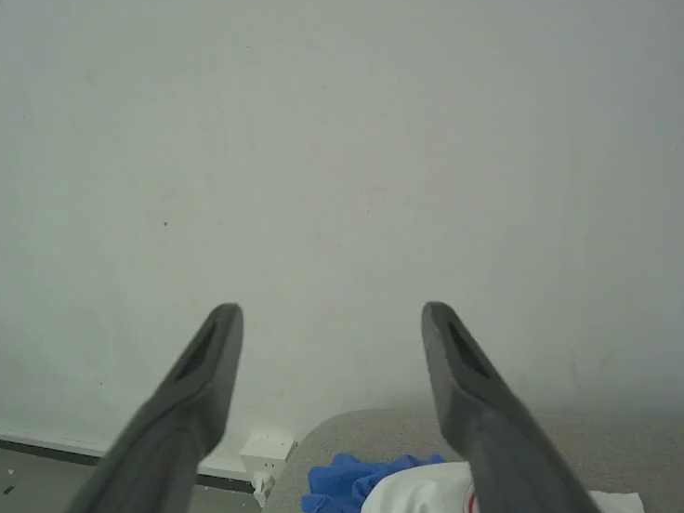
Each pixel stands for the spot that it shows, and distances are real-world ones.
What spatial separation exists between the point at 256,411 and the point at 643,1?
0.742 metres

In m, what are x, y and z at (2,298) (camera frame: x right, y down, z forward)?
(-0.620, 0.078, 0.842)

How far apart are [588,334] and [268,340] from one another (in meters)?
0.426

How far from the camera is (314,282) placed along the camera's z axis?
611 millimetres

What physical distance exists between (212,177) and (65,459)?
915 millimetres

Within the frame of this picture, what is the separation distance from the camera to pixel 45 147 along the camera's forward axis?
64.0 cm

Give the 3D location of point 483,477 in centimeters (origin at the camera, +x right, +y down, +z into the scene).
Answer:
(2.2, 3.4, 7.1)

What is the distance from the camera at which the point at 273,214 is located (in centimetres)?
58.0

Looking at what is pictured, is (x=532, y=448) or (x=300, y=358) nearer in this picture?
(x=532, y=448)

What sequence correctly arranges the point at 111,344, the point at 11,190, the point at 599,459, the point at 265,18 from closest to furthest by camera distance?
1. the point at 599,459
2. the point at 265,18
3. the point at 11,190
4. the point at 111,344

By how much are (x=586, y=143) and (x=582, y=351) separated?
0.248m

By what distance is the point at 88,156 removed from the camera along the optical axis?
0.624 metres

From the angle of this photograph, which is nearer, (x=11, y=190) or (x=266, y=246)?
(x=266, y=246)

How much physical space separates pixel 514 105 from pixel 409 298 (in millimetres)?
255

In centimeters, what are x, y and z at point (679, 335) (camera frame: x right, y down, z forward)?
(36.4, 8.5, 48.7)

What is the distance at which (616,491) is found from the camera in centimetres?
36.9

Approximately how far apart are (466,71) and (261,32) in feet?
0.698

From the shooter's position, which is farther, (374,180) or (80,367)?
(80,367)

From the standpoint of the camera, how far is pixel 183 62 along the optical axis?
0.519 metres

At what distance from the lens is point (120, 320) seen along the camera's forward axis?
2.519ft

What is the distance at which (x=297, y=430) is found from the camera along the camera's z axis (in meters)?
0.773

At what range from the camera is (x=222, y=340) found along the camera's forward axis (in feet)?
0.294

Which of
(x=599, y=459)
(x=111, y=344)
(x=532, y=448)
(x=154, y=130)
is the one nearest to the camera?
(x=532, y=448)
